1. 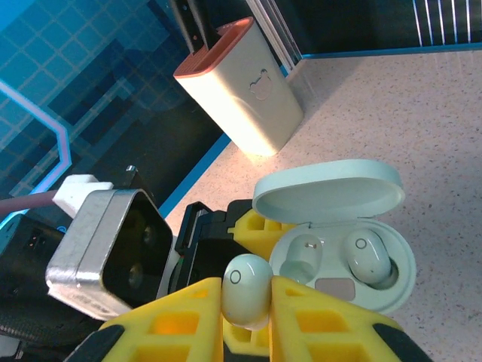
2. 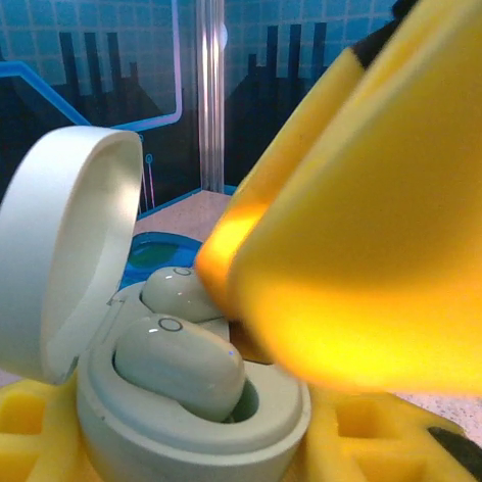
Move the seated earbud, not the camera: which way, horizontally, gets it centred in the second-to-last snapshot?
left
